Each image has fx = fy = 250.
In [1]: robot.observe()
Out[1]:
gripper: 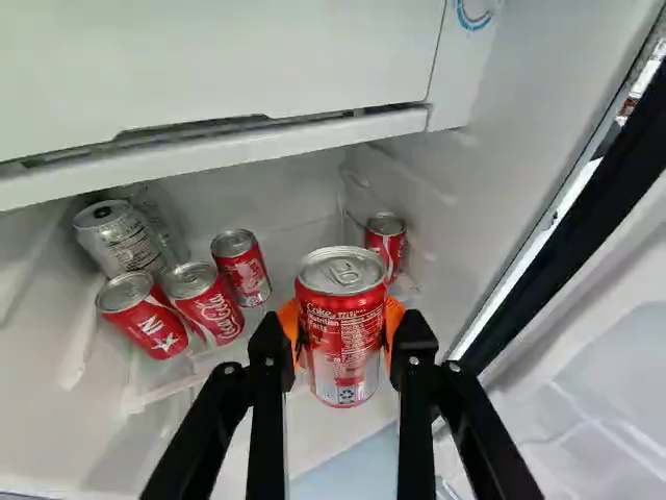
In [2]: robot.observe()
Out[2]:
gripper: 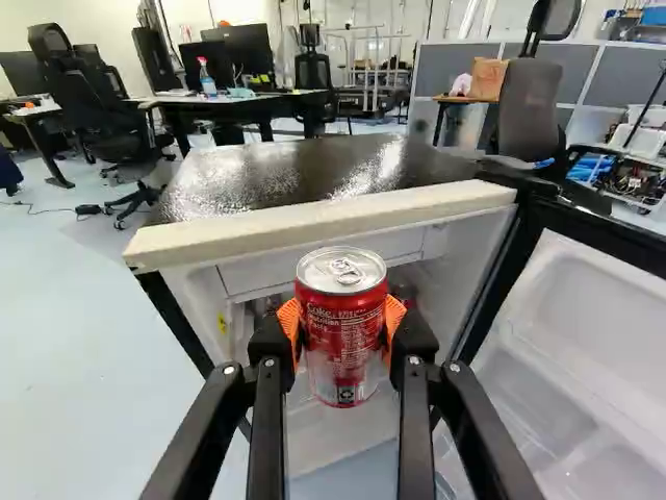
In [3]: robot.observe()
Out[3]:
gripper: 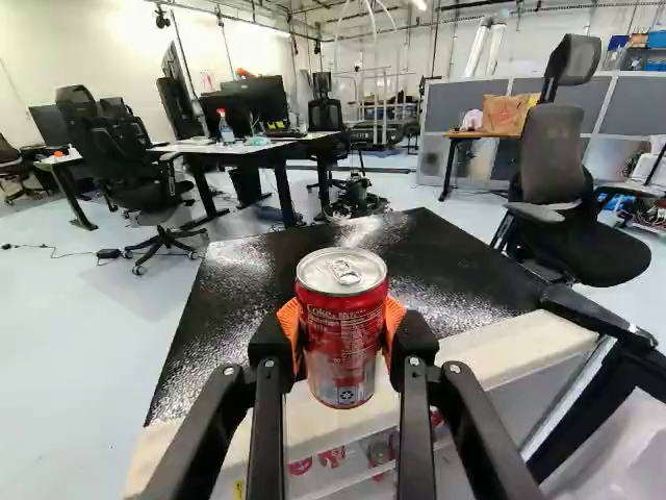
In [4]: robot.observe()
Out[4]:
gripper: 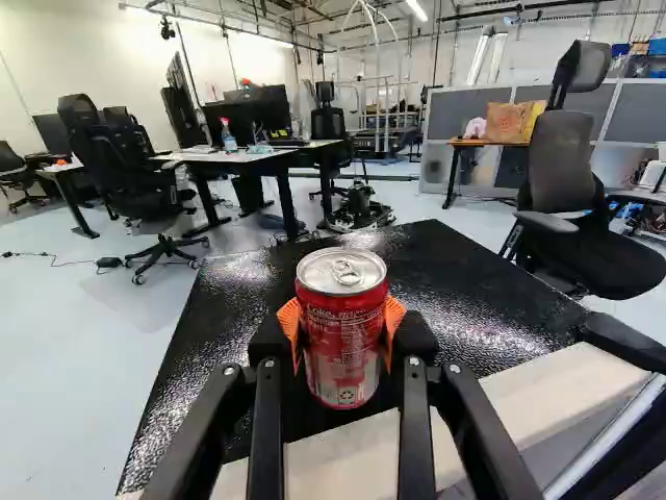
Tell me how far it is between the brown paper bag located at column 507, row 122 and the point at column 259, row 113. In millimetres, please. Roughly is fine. About 2163mm, straight-line.
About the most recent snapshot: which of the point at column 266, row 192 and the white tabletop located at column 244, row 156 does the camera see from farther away That's the point at column 266, row 192.
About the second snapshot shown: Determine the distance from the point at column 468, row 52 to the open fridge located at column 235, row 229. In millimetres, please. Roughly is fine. That's roughly 3557mm.
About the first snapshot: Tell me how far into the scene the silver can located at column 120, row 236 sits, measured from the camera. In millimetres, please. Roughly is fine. Maybe 255mm.
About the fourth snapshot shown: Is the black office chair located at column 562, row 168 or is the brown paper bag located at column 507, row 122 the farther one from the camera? It's the brown paper bag.
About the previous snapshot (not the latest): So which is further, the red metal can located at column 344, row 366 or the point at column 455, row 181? The point at column 455, row 181 is further away.
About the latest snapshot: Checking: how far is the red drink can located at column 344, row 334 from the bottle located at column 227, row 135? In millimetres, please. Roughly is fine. Approximately 2121mm.
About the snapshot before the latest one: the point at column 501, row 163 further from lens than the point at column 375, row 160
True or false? False
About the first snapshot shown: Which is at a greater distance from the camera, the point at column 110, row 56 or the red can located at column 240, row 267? the red can located at column 240, row 267
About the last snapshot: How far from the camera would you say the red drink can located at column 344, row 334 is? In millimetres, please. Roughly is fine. Close to 147mm.
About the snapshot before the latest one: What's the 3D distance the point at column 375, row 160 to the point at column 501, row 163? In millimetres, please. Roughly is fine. ~2487mm
